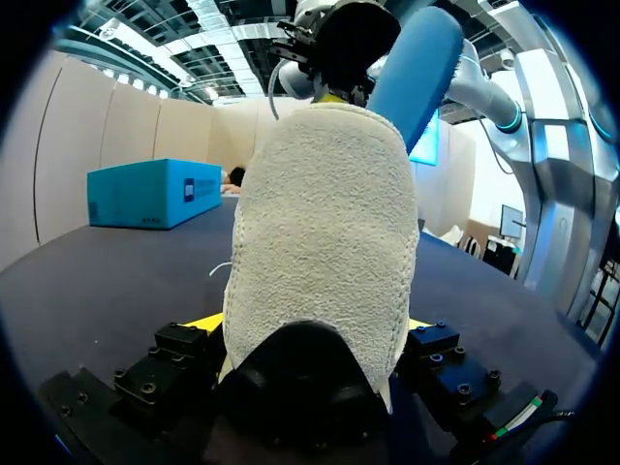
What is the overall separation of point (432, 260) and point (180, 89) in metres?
5.90

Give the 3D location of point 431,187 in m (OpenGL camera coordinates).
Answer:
(1.450, 0.586, -2.054)

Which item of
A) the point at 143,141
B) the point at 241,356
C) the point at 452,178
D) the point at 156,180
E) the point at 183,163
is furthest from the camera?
the point at 452,178

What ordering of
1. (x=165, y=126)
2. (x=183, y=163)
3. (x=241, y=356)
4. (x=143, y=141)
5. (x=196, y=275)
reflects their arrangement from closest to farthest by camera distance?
(x=241, y=356)
(x=196, y=275)
(x=183, y=163)
(x=143, y=141)
(x=165, y=126)

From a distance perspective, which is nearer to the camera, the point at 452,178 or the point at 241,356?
the point at 241,356

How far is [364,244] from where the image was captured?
2.17 inches

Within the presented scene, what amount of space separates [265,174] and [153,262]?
0.790ft

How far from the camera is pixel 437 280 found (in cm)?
23.4

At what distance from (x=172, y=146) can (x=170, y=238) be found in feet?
7.81

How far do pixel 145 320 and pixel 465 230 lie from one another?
10.954 ft

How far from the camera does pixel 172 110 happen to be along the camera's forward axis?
1698mm

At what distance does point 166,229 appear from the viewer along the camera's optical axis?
0.34 metres

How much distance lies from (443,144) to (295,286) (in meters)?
2.75

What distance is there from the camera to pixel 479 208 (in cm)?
220.8

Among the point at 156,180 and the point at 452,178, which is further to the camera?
the point at 452,178

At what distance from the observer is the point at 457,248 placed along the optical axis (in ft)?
1.31

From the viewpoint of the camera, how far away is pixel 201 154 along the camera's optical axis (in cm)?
227.3

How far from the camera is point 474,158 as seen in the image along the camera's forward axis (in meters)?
2.11

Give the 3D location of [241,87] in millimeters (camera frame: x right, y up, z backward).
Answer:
(-1618, 3628, -3807)

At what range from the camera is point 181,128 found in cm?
189.7

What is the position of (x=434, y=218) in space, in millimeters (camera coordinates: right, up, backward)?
(1563, 233, -2195)

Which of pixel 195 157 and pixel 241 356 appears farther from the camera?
pixel 195 157

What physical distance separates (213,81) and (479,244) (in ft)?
20.59
